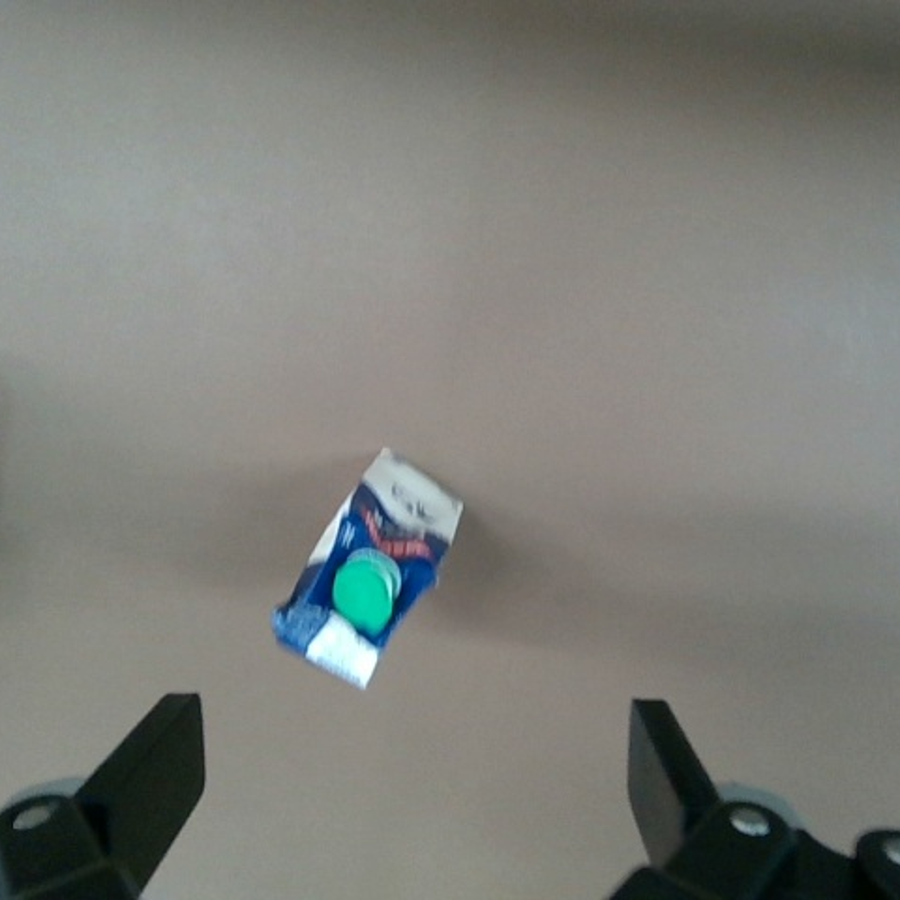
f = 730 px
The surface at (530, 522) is 0.0 cm above the tabletop.
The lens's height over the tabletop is 53.9 cm.
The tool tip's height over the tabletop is 38.7 cm.
